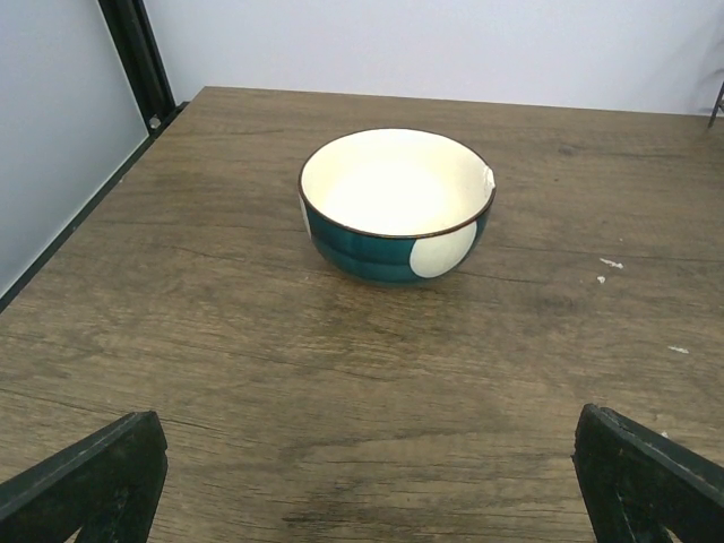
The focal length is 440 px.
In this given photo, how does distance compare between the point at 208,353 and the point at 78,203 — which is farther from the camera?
the point at 78,203

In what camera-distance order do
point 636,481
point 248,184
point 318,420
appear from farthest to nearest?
1. point 248,184
2. point 318,420
3. point 636,481

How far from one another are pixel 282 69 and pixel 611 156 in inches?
13.32

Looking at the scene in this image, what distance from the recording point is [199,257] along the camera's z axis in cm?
30.2

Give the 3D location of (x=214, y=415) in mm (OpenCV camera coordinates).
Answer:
(-77, 71, 222)

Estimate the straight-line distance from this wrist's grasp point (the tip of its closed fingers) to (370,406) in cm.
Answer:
13.5

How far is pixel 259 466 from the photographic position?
0.671 ft

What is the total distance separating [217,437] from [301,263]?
124mm

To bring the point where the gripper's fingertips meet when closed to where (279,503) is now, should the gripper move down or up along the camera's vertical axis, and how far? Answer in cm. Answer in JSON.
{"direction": "down", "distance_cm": 6.6}

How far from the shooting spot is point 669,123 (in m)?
0.434

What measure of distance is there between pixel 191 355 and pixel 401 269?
126mm

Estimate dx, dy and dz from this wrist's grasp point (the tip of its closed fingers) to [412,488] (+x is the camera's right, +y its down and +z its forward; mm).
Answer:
(20, 61, 103)

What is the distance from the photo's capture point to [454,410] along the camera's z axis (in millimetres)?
225

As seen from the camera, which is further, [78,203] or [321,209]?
[78,203]

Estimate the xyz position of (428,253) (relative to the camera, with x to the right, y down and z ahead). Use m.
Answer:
(0.032, -0.011, 0.231)

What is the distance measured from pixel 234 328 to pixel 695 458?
0.758 feet

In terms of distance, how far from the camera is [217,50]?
0.465 meters

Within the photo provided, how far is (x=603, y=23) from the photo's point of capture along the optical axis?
1.313 ft

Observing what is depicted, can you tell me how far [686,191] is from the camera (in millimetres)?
355

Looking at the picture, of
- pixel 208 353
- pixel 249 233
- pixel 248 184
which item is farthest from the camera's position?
pixel 248 184

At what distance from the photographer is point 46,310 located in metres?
0.270

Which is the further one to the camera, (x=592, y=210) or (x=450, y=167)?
(x=592, y=210)

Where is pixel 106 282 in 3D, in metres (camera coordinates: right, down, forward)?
(-0.169, 0.004, 0.285)

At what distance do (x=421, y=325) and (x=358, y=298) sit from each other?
4.3 centimetres

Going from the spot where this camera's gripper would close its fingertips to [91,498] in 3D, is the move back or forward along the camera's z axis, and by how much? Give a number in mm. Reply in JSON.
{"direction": "back", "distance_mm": 24}

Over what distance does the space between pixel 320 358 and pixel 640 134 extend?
38.2cm

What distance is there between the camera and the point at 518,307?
272 mm
